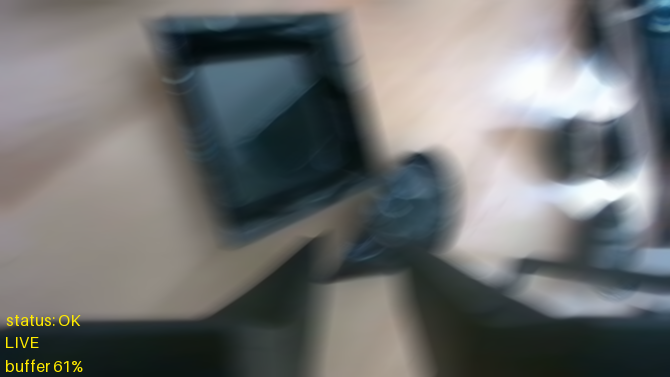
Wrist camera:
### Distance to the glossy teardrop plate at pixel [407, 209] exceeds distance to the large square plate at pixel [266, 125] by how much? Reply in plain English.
The gap is 0.03 m.

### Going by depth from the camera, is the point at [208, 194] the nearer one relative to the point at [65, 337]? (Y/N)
N

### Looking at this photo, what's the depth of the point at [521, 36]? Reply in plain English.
0.24 m or so.

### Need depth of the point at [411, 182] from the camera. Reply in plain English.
It's 0.14 m away.

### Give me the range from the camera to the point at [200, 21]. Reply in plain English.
Roughly 0.09 m.

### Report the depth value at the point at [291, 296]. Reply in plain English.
Estimated at 0.06 m.

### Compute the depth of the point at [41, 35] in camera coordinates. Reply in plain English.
About 0.08 m.

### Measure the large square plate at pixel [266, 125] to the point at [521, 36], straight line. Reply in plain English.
I'd say 0.22 m.

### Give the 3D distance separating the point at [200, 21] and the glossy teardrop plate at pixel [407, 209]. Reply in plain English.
0.10 m

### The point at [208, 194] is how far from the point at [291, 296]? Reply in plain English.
Around 0.05 m.

